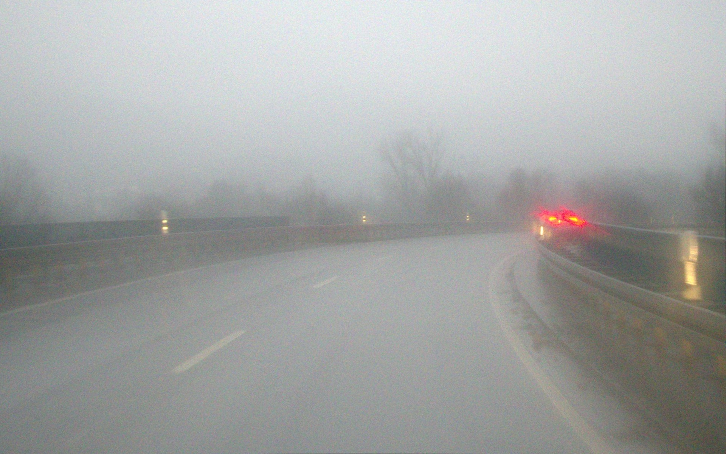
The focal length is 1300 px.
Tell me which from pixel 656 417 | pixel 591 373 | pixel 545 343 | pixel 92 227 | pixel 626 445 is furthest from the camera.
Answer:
pixel 92 227

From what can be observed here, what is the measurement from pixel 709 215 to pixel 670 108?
904mm

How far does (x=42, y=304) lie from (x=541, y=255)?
538 inches

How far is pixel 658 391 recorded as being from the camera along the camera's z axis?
410 inches

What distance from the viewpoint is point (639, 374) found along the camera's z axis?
34.6 ft

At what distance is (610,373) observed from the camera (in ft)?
38.7

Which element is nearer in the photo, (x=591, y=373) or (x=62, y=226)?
(x=591, y=373)

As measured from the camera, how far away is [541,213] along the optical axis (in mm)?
29056

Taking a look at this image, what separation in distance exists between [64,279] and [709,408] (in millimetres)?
15489

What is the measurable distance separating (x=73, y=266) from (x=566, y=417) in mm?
15939

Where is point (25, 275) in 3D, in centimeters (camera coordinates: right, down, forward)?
(-557, 87, 2156)

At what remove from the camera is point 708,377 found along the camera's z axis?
10.5m

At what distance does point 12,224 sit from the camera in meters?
24.1

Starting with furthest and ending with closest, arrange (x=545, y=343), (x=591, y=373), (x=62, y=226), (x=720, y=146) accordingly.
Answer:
(x=62, y=226) → (x=545, y=343) → (x=591, y=373) → (x=720, y=146)

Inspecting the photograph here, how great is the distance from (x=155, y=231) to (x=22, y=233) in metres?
8.90

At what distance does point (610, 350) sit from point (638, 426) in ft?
4.45

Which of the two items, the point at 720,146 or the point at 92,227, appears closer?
the point at 720,146

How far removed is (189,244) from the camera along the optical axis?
30771mm

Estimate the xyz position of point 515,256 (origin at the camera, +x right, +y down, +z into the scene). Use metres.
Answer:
(3.47, 0.76, 29.09)

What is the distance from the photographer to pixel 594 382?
1143 cm

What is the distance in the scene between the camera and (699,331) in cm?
1033

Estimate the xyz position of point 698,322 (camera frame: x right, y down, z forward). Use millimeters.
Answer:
(2693, 792, 10325)

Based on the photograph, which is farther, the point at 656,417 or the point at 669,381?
the point at 669,381
